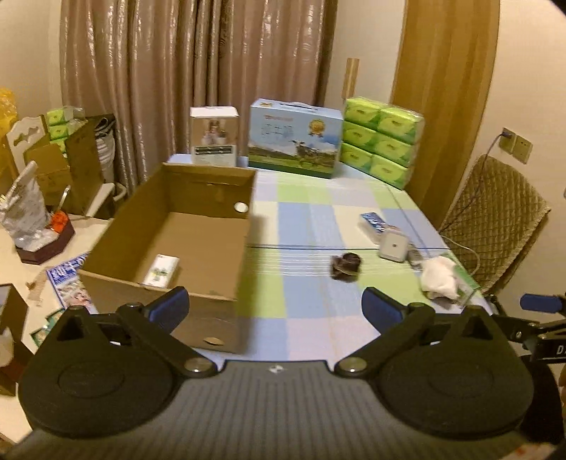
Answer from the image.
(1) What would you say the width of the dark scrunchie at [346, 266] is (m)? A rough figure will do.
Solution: 0.06 m
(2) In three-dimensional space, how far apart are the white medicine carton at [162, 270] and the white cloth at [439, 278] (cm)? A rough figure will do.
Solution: 52 cm
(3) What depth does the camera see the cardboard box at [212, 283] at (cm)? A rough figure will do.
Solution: 45 cm
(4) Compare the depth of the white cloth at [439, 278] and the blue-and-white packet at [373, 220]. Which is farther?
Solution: the blue-and-white packet
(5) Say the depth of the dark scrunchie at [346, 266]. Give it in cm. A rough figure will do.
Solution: 48 cm
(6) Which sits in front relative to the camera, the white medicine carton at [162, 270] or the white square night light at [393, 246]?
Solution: the white medicine carton
